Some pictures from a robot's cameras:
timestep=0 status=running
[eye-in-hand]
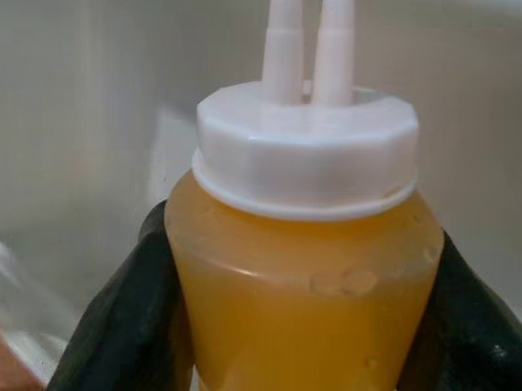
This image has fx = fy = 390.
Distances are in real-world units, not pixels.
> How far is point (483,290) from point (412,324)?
12 millimeters.
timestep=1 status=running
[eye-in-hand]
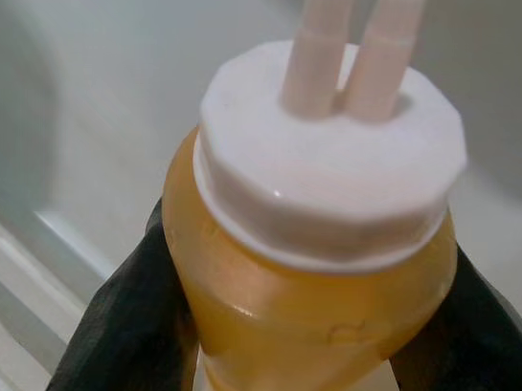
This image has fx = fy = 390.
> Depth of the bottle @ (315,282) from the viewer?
57 millimeters.
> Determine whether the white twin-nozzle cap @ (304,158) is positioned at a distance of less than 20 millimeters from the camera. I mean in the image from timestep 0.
No.
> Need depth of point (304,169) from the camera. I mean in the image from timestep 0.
53 millimeters.
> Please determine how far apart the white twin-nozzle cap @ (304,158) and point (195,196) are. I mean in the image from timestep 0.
21 millimeters.
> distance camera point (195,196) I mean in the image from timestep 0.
64 millimeters.
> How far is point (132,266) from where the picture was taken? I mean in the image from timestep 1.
63 millimeters.
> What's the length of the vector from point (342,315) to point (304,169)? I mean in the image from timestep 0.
22 millimeters.
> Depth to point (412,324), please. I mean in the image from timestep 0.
61 millimeters.
